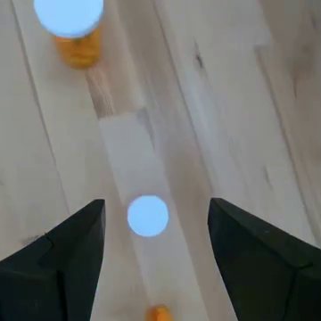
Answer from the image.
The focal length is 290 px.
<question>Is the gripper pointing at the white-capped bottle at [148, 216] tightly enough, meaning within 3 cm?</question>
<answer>Nope</answer>
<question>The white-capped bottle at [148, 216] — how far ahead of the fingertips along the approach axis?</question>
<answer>6.4 cm</answer>
